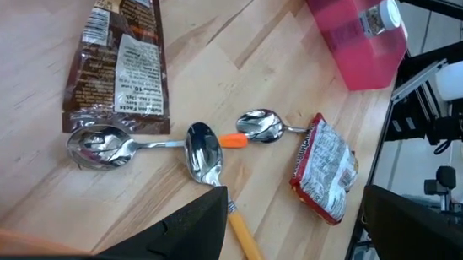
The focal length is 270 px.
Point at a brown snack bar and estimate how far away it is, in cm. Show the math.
Location: (116, 92)
Edge pixels: (72, 64), (164, 64)
Apparent span = 164 - 72 = 92 px
Real span ≈ 6.9 cm
Distance = focal length · real span / apparent span = 270 · 6.9 / 92 = 20.2 cm
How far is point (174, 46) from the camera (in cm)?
26.3
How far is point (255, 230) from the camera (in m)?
0.310
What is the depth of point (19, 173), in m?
0.175
